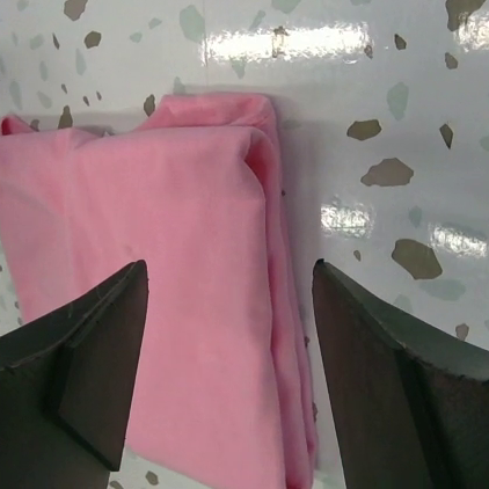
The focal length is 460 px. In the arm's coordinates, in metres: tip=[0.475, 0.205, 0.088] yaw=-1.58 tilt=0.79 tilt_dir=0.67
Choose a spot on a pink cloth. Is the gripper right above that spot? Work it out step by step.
Pink cloth: at (179, 194)
Where the gripper would land: (317, 218)
Error right in the image ≈ -0.053 m
Error up in the image ≈ 0.012 m
Image right, in the arm's axes = (cos(yaw), sin(yaw)) = (cos(-1.58), sin(-1.58)) = (-0.009, -1.000)
Image up, in the arm's axes = (-sin(yaw), cos(yaw)) = (1.000, -0.009)
Move = error right × image right + error up × image up = -0.053 × (-0.009, -1.000) + 0.012 × (1.000, -0.009) = (0.012, 0.053) m
Goal = tip + move = (0.475, 0.205) + (0.012, 0.053) = (0.487, 0.258) m
Length of the move = √(0.012² + 0.053²) = 0.054 m
Lined up (within 0.02 m)? 0.054 ≥ 0.02, so no
